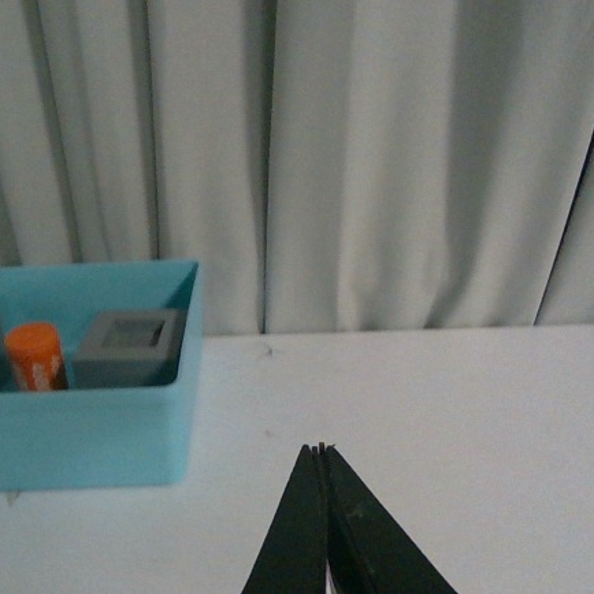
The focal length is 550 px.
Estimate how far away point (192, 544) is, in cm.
39.6
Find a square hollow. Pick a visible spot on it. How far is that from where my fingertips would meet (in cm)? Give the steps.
Where the fingertips would meet: pixel (295, 457), depth ~ 10.0 cm
Square hollow: pixel (129, 349), depth ~ 46.5 cm
Forward = object depth - fingertip depth = 46.5 - 10.0 = 36.5 cm
Right of the fingertips ~ -11.3 cm
Down from the fingertips ~ -1.0 cm
Straight-line distance = sqrt(forward**2 + right**2 + down**2) = sqrt(36.5**2 + (-11.3)**2 + (-1.0)**2) = 38.2 cm
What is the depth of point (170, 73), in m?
0.489
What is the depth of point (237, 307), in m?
0.633
